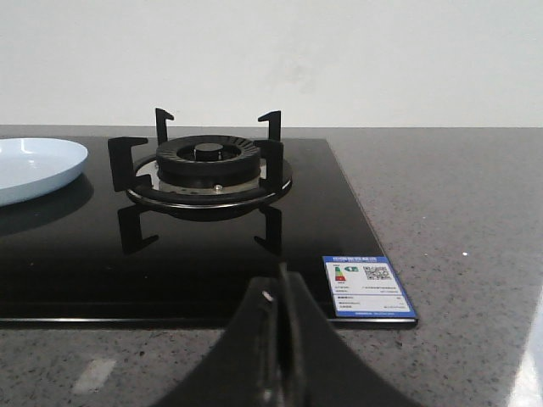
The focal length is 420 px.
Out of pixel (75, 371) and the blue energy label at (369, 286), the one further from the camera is the blue energy label at (369, 286).
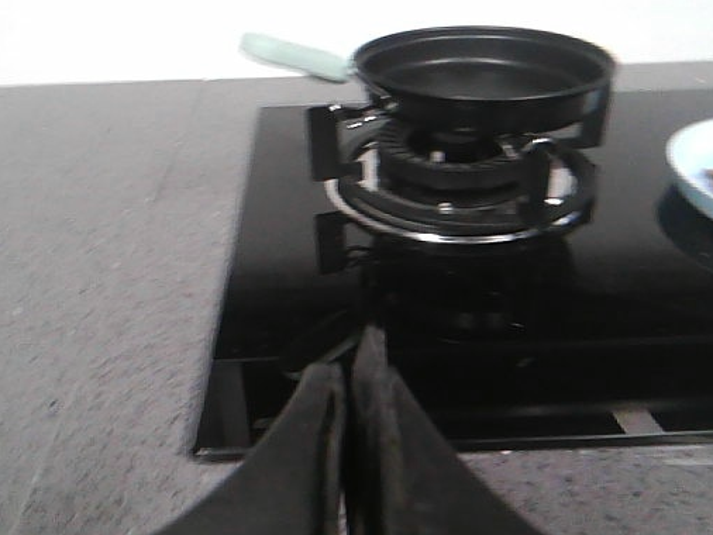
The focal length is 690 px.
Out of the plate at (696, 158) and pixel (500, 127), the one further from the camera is the plate at (696, 158).
